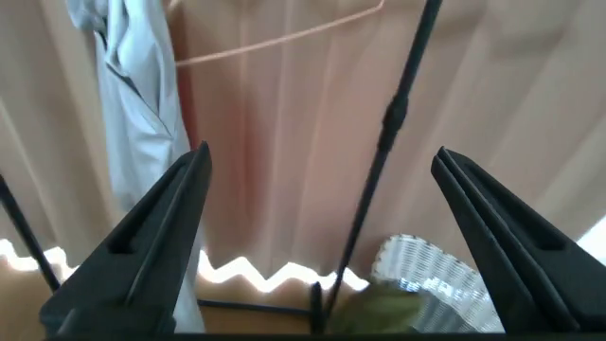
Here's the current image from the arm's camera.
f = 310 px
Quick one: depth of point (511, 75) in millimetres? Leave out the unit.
731
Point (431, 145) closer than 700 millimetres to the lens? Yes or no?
no
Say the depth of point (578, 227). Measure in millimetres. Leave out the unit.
889
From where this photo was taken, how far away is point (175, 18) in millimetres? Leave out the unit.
591
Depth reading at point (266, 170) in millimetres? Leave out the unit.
858
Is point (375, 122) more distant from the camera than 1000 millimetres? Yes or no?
no
